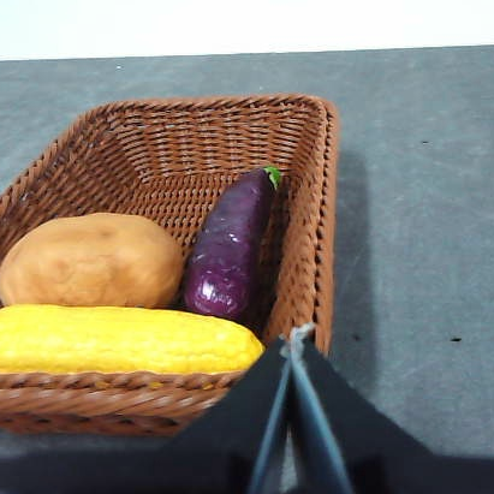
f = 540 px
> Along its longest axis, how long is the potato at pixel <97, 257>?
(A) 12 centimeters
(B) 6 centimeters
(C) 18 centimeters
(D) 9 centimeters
(D)
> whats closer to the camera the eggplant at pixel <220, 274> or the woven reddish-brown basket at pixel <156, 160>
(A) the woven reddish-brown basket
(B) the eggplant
(B)
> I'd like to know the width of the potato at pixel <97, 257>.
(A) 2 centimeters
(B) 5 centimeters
(B)
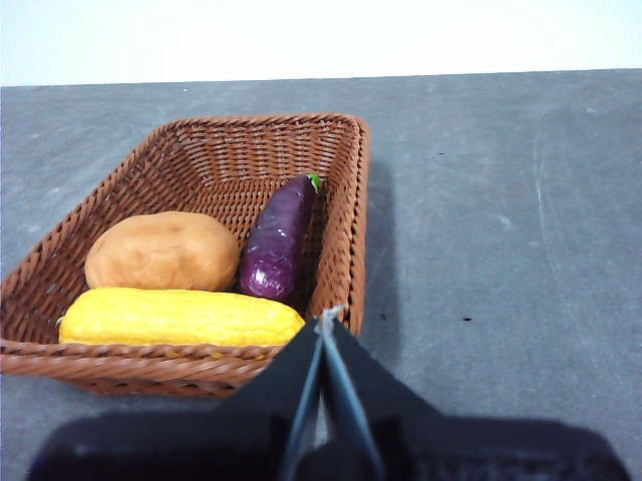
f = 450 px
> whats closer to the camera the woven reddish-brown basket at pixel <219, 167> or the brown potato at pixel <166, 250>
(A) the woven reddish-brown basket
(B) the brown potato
(B)
